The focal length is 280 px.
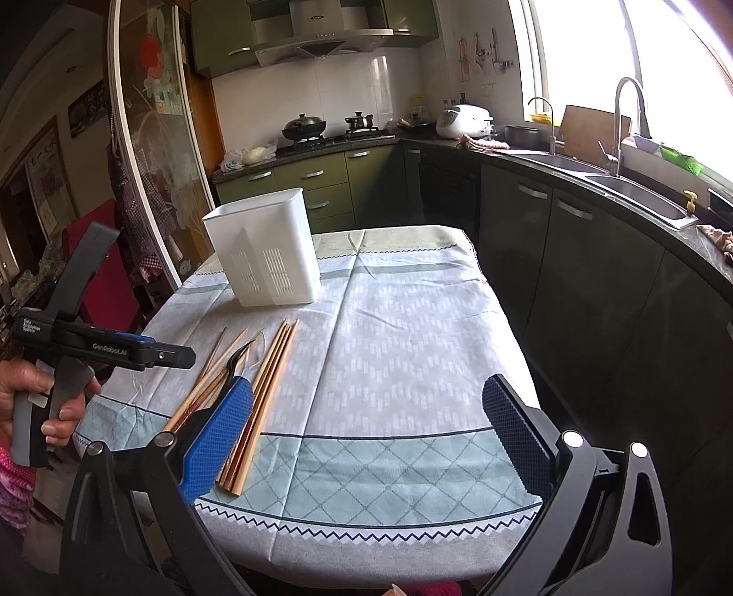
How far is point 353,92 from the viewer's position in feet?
6.097

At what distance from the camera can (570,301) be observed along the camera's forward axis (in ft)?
2.366

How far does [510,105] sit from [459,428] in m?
1.786

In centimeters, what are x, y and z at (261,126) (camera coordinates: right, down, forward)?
(-82.9, -136.5, 184.1)

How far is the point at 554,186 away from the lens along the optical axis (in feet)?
2.145

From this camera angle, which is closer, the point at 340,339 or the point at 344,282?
the point at 340,339

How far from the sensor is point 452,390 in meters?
0.260

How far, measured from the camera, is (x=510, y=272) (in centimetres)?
102.5

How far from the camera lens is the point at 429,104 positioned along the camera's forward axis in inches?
75.05

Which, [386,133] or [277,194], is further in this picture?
[386,133]

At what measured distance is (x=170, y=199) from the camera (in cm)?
98.7

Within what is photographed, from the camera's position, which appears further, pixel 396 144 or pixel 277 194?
pixel 396 144

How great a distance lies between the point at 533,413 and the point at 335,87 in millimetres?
2464

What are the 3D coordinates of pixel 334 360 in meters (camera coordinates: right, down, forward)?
(-0.036, 0.070, 0.310)

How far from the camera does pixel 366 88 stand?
1.862m

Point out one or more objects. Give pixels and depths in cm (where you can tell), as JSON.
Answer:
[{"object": "chopsticks", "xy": [266, 390], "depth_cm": 28.4}, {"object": "blue-and-grey patterned cloth", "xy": [403, 330], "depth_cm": 33.9}, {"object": "glass sliding door", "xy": [151, 160]}, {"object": "sink", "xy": [642, 192]}, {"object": "red chair", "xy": [105, 275]}]

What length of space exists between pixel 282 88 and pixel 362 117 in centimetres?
72.3

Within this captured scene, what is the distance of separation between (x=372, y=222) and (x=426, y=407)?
185.4 cm
